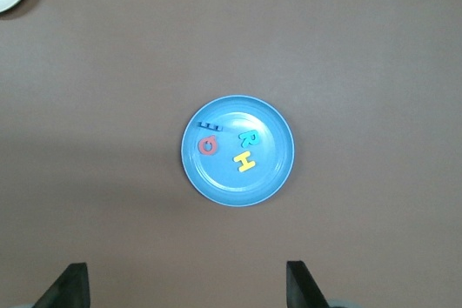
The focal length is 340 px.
Input: I'm about to grab the blue plate. How wide is it in m?
Output: 0.197
